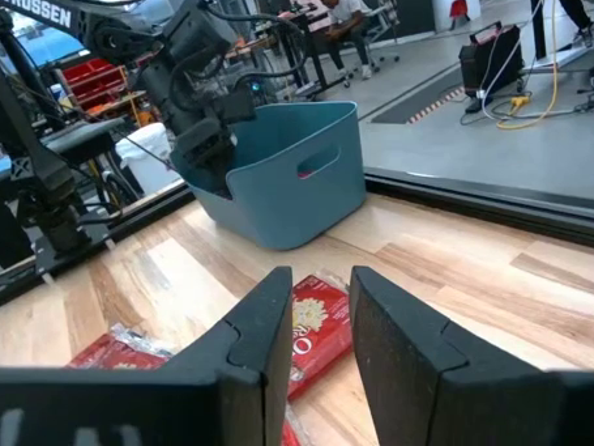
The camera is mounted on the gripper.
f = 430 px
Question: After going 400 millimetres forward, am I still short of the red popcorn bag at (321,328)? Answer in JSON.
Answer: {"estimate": false}

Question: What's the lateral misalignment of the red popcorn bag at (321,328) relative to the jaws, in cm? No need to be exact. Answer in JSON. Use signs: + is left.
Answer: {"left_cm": -2}

